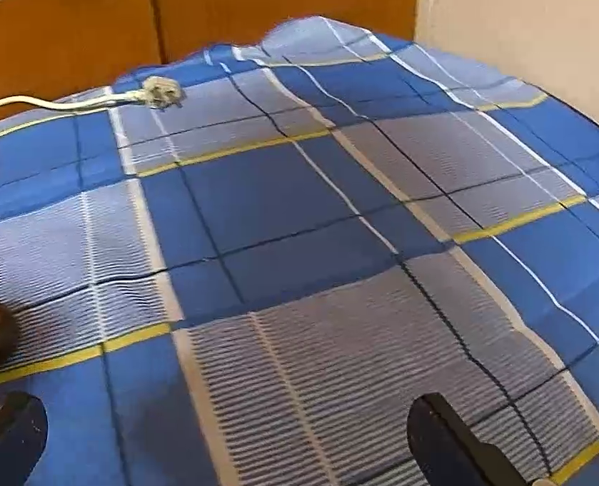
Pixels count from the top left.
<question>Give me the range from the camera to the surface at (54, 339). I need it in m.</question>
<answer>Roughly 0.208 meters from the viewpoint.</answer>
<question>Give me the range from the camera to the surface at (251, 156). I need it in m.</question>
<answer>Roughly 0.341 meters from the viewpoint.</answer>
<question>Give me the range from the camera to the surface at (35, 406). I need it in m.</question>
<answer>Roughly 0.087 meters from the viewpoint.</answer>
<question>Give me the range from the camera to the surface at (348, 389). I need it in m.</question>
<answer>Roughly 0.192 meters from the viewpoint.</answer>
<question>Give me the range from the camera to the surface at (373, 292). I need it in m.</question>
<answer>Roughly 0.239 meters from the viewpoint.</answer>
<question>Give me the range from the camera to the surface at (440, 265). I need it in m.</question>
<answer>Roughly 0.257 meters from the viewpoint.</answer>
